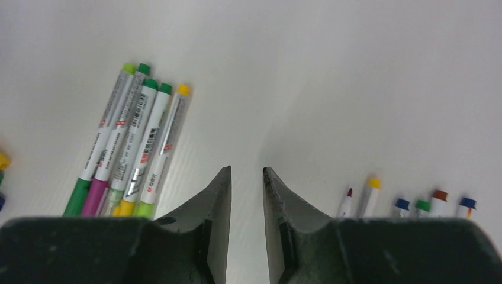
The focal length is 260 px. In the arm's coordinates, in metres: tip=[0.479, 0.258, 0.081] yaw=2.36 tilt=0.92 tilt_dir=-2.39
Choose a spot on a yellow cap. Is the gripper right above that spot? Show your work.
Yellow cap: at (183, 89)
Spot straight below the gripper: (243, 165)
Offset right in the image ~ -0.049 m
Offset up in the image ~ 0.062 m
Image right, in the arm's axes = (cos(yaw), sin(yaw)) = (cos(2.36), sin(2.36)) = (-0.710, 0.704)
Image up, in the arm's axes = (-sin(yaw), cos(yaw)) = (-0.704, -0.710)
Move = offset right * image right + offset up * image up = -0.049 * (-0.710, 0.704) + 0.062 * (-0.704, -0.710) = (-0.009, -0.079) m
Goal = tip + move = (0.479, 0.258) + (-0.009, -0.079) = (0.470, 0.179) m
Length of the move = sqrt((-0.009)**2 + (-0.079)**2) = 0.080 m
Lined up (within 0.02 m)? 0.080 >= 0.02, so no
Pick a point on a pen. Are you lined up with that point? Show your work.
Pen: at (124, 80)
Spot straight below the gripper: (243, 165)
Offset right in the image ~ -0.096 m
Offset up in the image ~ 0.068 m
Image right, in the arm's axes = (cos(yaw), sin(yaw)) = (cos(2.36), sin(2.36)) = (-0.710, 0.704)
Image up, in the arm's axes = (-sin(yaw), cos(yaw)) = (-0.704, -0.710)
Move = offset right * image right + offset up * image up = -0.096 * (-0.710, 0.704) + 0.068 * (-0.704, -0.710) = (0.020, -0.116) m
Goal = tip + move = (0.479, 0.258) + (0.020, -0.116) = (0.499, 0.142) m
Length of the move = sqrt(0.020**2 + (-0.116)**2) = 0.118 m
Lined up (within 0.02 m)? 0.118 >= 0.02, so no
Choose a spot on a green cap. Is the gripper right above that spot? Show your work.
Green cap: at (150, 83)
Spot straight below the gripper: (243, 165)
Offset right in the image ~ -0.075 m
Offset up in the image ~ 0.066 m
Image right, in the arm's axes = (cos(yaw), sin(yaw)) = (cos(2.36), sin(2.36)) = (-0.710, 0.704)
Image up, in the arm's axes = (-sin(yaw), cos(yaw)) = (-0.704, -0.710)
Move = offset right * image right + offset up * image up = -0.075 * (-0.710, 0.704) + 0.066 * (-0.704, -0.710) = (0.007, -0.100) m
Goal = tip + move = (0.479, 0.258) + (0.007, -0.100) = (0.486, 0.158) m
Length of the move = sqrt(0.007**2 + (-0.100)**2) = 0.100 m
Lined up (within 0.02 m)? 0.100 >= 0.02, so no
